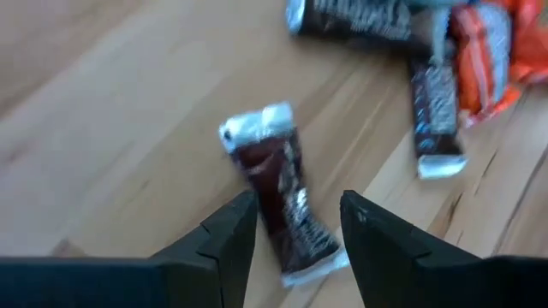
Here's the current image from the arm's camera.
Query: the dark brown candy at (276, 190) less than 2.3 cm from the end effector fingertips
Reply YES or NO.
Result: YES.
